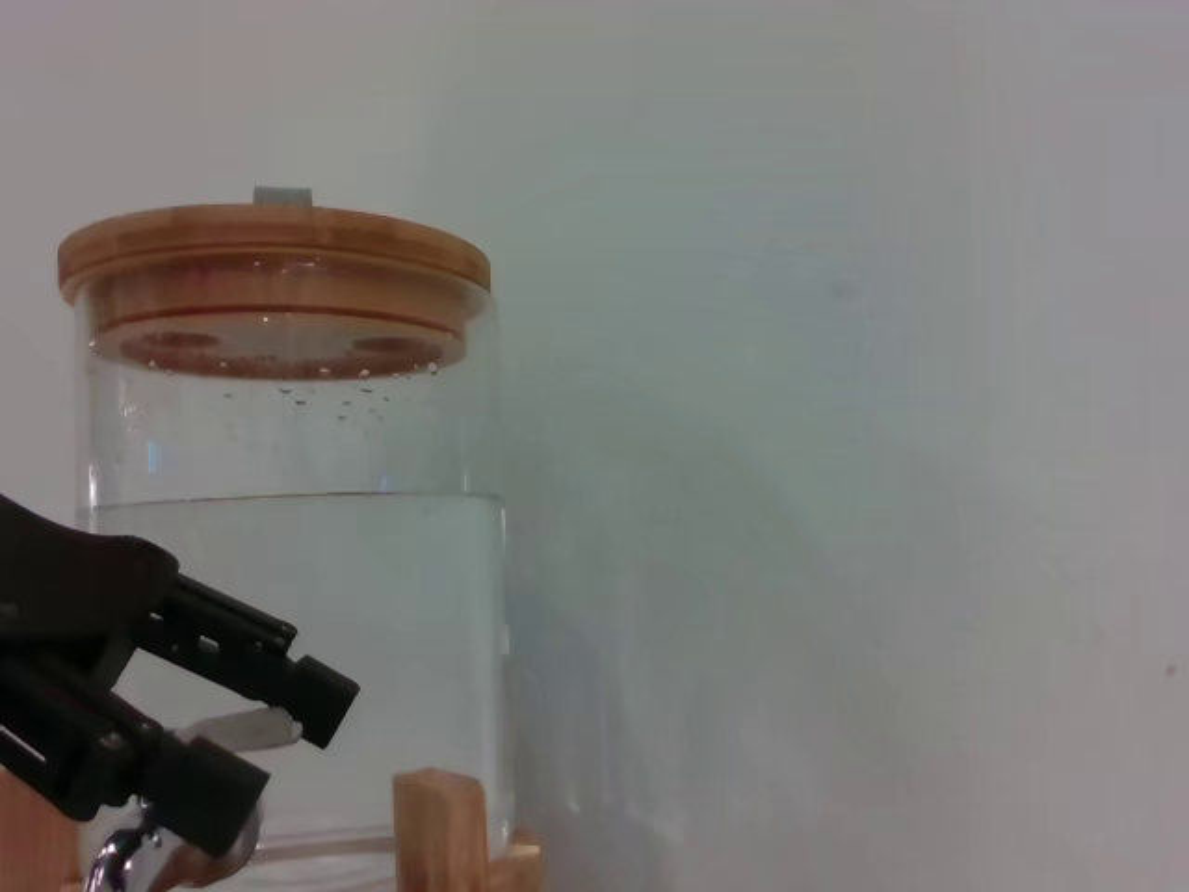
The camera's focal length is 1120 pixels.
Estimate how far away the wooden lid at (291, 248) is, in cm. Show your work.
Actual size ≈ 13.5 cm
Edge pixels: (58, 256), (466, 243)
Size in pixels = √((466 - 58)² + (256 - 243)²) = 408 px
Depth = focal length · actual size / size in pixels = 1120 · 13.5 / 408 = 37.1 cm
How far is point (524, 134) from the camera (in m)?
0.54
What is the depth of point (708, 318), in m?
0.48
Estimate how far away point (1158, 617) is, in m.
0.39
